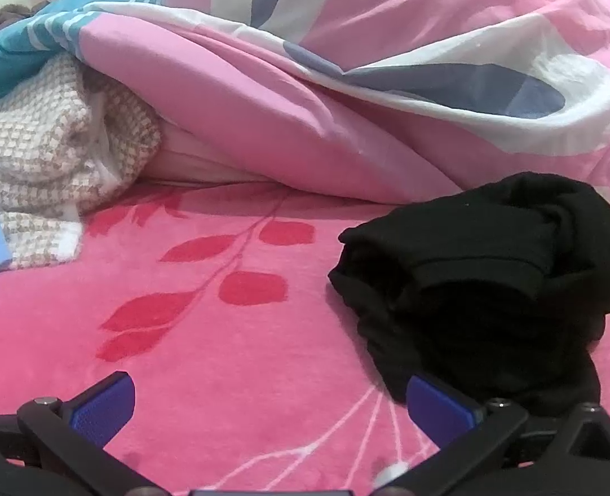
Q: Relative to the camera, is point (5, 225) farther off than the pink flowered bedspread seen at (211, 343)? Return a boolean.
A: True
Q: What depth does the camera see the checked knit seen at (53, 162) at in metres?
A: 0.318 m.
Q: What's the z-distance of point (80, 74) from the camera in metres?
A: 0.356 m.
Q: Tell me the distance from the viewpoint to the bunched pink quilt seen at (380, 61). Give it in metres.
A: 0.327 m.
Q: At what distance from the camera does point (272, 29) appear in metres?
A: 0.372 m.
